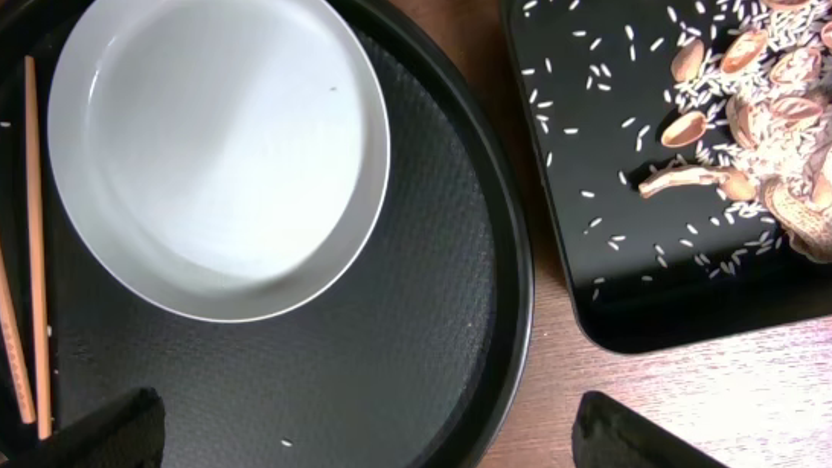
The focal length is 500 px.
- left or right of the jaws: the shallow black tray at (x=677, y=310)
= right
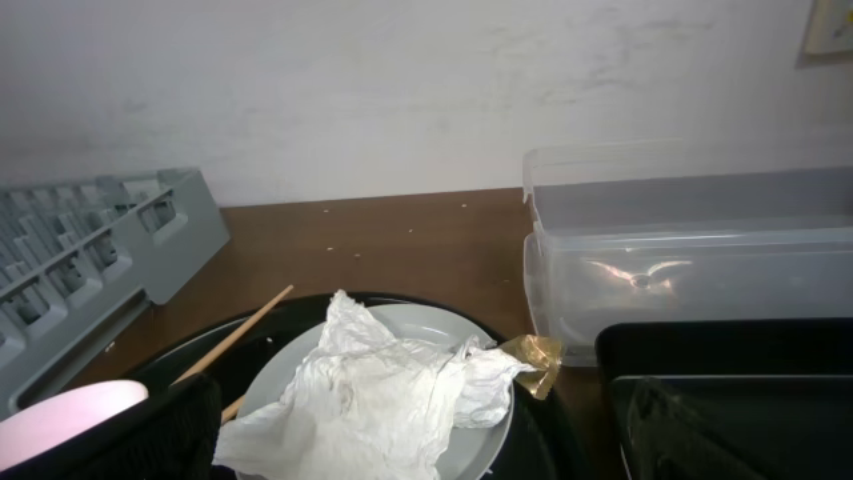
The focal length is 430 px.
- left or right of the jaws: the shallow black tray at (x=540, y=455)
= right
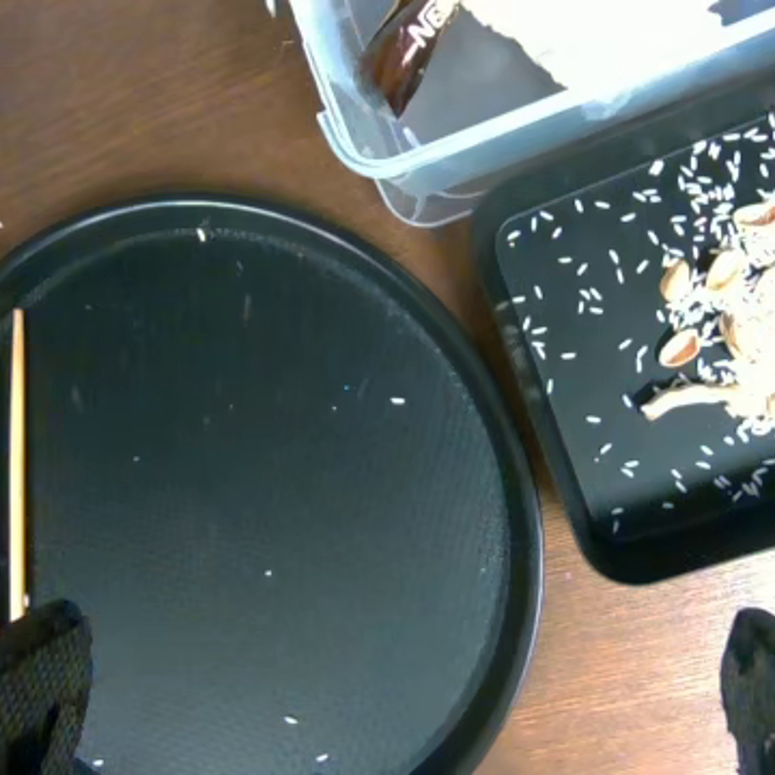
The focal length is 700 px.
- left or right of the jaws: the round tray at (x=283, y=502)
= left
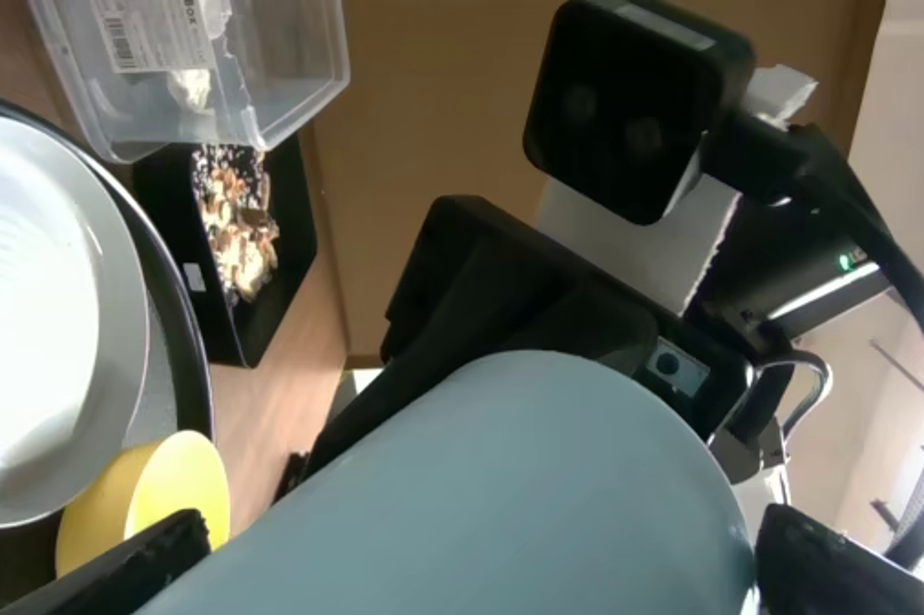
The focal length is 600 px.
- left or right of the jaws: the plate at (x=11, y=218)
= left
